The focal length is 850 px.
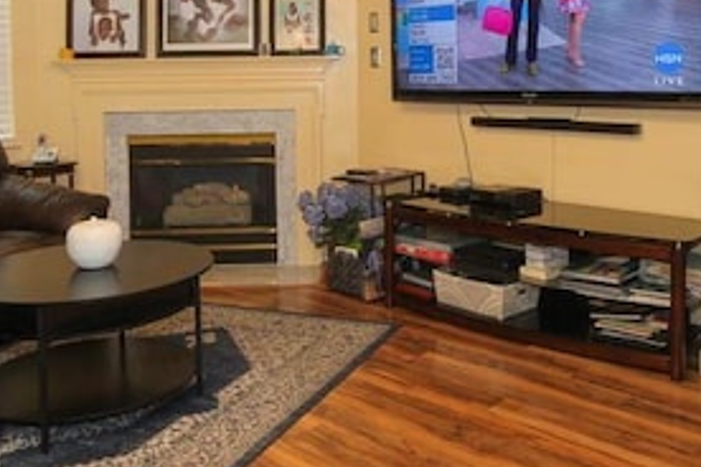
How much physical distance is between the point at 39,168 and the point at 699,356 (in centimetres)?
360

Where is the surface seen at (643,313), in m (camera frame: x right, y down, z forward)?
(1.24, 0.33, 3.59)

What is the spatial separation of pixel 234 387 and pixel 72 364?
667 millimetres

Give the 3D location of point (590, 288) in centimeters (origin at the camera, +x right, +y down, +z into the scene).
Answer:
(106, 23, 375)

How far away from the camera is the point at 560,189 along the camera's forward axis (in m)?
4.32

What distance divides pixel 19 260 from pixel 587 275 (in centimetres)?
238

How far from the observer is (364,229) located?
4.67 m

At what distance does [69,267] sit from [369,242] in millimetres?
1797

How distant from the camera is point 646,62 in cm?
374

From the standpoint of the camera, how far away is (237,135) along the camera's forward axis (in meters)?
5.31

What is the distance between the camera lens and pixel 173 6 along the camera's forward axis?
5155mm

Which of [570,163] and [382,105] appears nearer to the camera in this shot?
[570,163]

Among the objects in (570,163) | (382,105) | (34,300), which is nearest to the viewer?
(34,300)

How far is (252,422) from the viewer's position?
10.4ft

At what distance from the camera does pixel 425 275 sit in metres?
4.51

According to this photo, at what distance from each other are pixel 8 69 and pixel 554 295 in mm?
3514

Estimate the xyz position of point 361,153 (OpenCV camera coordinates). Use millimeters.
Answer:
(77, -515, 5353)

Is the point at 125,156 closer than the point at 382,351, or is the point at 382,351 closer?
the point at 382,351

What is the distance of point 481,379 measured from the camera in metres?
3.56

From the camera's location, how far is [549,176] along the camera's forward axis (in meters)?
4.37

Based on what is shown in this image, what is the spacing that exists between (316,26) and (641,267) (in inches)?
99.3

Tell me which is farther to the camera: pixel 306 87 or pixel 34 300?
pixel 306 87

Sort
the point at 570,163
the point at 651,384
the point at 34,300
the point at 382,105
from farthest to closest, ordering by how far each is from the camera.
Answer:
the point at 382,105
the point at 570,163
the point at 651,384
the point at 34,300
